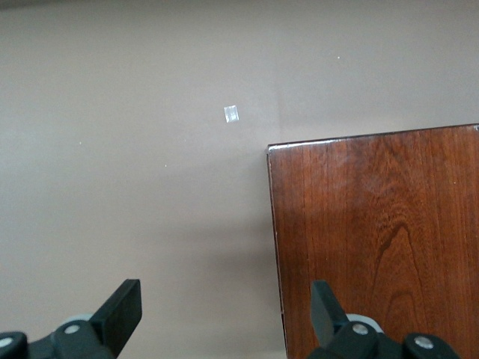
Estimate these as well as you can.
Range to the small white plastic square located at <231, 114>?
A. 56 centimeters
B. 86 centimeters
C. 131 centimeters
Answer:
A. 56 centimeters
